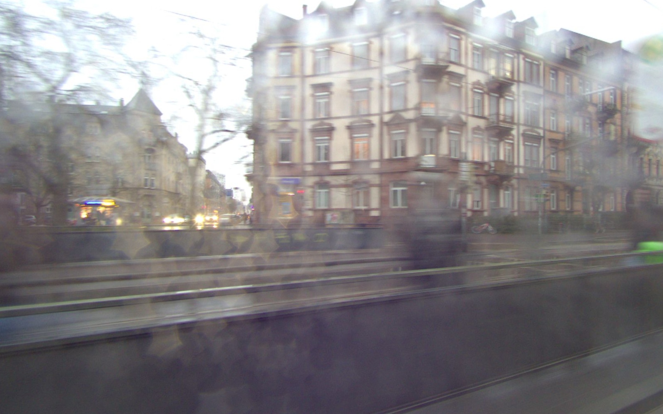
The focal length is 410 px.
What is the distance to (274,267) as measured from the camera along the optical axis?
10.3m

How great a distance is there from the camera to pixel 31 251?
185 cm

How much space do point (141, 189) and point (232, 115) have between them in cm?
4821

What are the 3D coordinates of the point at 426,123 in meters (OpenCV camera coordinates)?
(7.15, -6.09, 31.05)

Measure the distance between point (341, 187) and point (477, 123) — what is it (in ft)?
39.6

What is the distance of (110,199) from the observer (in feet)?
144

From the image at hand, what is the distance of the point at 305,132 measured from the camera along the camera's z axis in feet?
114

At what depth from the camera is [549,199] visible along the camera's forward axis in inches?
1574

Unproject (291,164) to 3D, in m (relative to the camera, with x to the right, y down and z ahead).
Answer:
(-3.41, -3.49, 34.57)

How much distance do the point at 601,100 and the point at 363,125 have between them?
2767 centimetres

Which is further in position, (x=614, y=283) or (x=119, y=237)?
(x=119, y=237)

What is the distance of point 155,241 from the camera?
427 inches

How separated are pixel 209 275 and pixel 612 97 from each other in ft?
26.7

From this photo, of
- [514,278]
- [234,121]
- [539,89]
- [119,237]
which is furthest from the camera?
[234,121]

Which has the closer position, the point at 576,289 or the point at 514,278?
the point at 514,278

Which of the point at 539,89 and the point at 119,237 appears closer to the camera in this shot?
the point at 539,89

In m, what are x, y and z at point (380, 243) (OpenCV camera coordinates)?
(1.72, 1.26, 14.61)

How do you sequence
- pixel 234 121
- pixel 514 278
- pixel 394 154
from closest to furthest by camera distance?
pixel 514 278 < pixel 234 121 < pixel 394 154

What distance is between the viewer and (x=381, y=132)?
3224 centimetres

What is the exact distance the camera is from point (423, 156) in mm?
31207

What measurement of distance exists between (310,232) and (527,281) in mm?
10303

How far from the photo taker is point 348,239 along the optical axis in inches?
558

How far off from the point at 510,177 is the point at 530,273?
35586 mm
